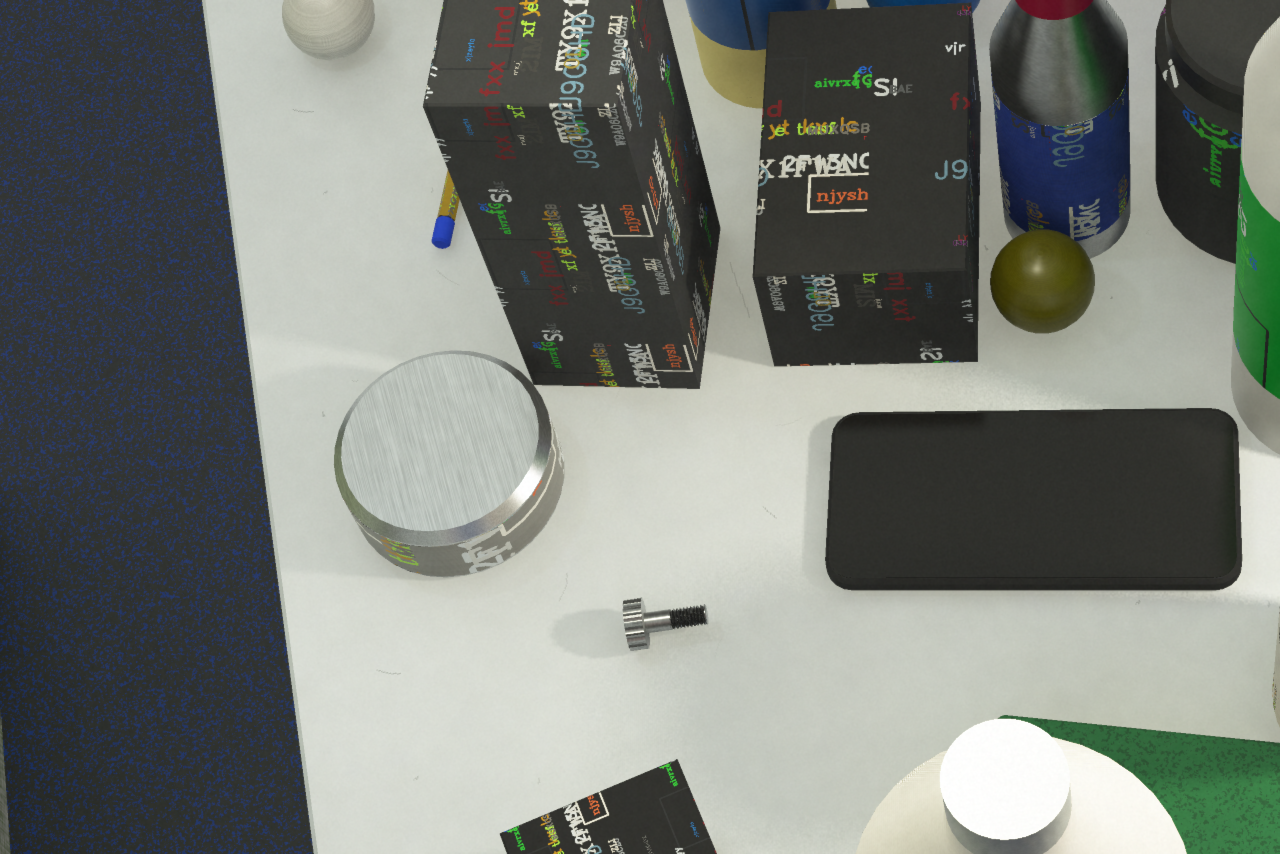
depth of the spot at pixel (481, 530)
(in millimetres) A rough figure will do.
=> I'd estimate 1002 mm.
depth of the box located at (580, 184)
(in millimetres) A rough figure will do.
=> I'd estimate 936 mm.
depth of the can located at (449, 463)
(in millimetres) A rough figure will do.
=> I'd estimate 1015 mm.
